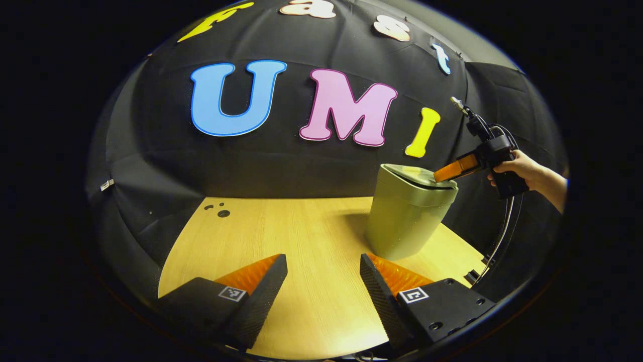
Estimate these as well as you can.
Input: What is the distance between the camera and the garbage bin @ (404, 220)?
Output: Around 0.37 m
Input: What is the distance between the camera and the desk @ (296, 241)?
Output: Around 0.49 m
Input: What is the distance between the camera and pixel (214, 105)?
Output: Around 0.37 m
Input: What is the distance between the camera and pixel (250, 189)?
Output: Around 0.64 m
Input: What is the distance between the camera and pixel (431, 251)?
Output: Around 0.46 m
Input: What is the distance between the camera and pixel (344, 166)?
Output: Around 0.68 m
